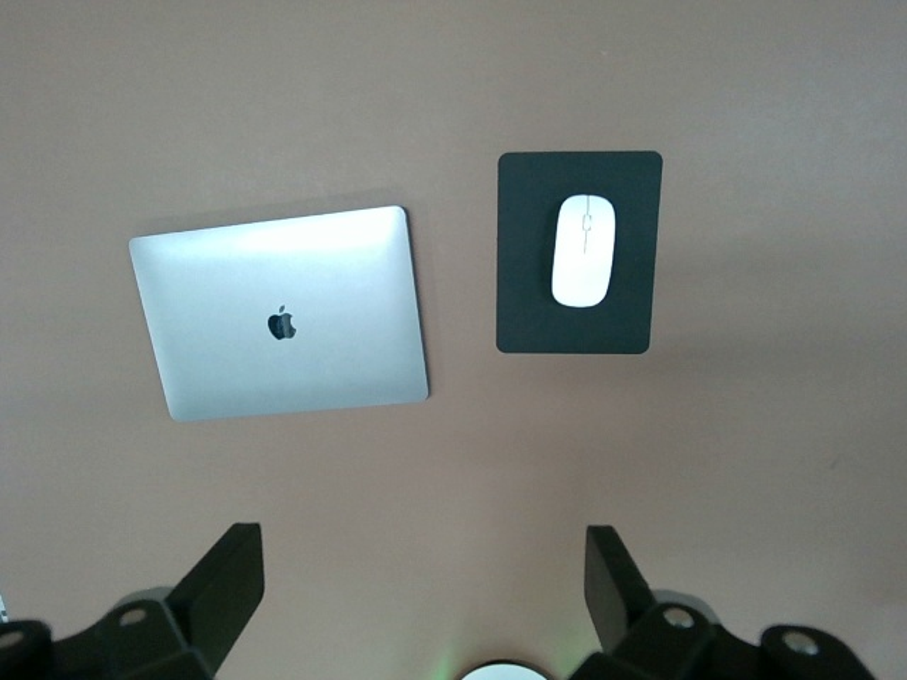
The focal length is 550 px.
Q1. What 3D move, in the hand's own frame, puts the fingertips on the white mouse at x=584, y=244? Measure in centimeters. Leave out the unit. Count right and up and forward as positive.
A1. [13.6, 13.0, 39.7]

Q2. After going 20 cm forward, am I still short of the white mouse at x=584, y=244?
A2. yes

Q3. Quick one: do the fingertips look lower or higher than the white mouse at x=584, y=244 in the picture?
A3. lower

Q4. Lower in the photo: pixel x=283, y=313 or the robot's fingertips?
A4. the robot's fingertips

